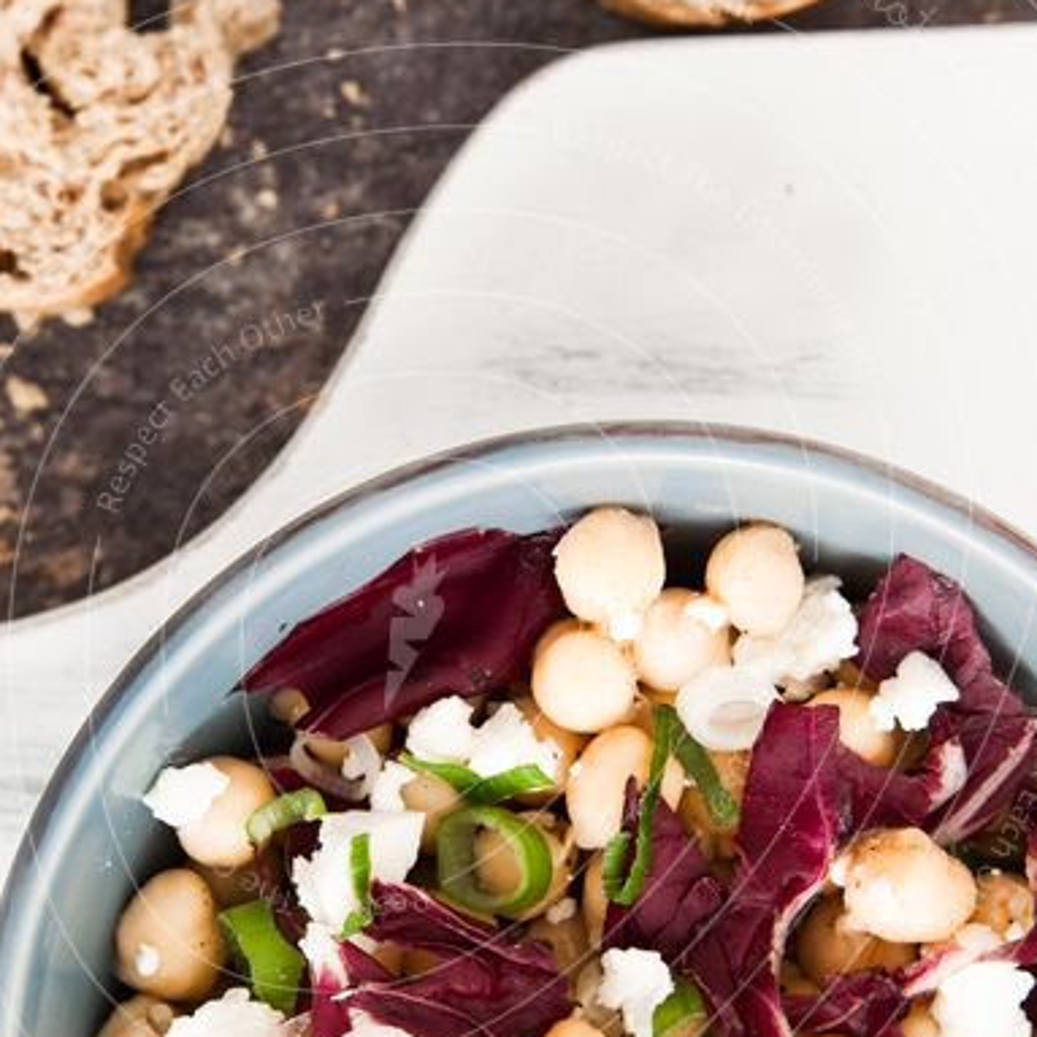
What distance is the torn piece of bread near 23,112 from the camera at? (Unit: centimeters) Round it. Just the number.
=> 34
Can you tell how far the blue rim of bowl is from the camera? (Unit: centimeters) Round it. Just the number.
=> 28
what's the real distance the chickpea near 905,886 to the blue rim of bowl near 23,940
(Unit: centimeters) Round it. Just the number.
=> 9
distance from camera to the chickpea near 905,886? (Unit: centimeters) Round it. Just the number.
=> 28
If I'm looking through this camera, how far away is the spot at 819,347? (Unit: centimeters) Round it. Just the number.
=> 33
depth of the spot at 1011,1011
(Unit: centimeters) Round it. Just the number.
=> 29
